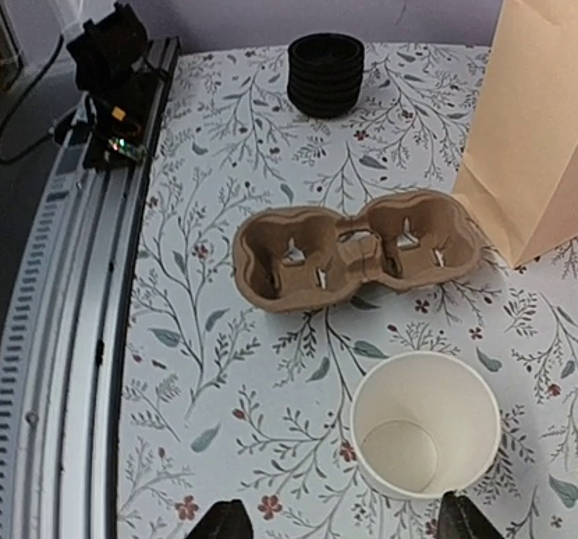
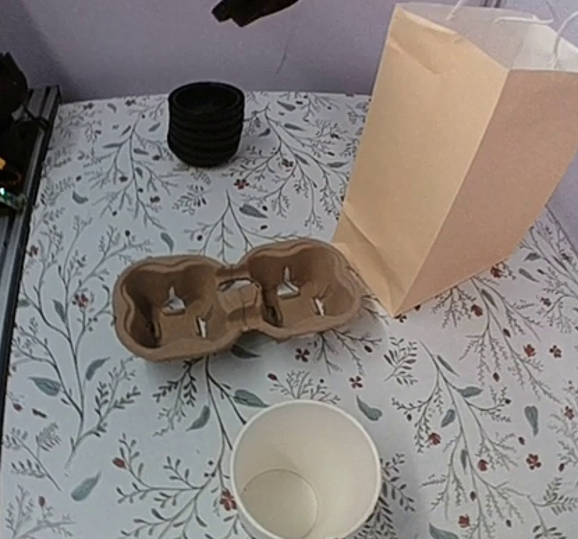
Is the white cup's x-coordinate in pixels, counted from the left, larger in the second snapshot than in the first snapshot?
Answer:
no
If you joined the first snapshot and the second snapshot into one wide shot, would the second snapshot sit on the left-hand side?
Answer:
no
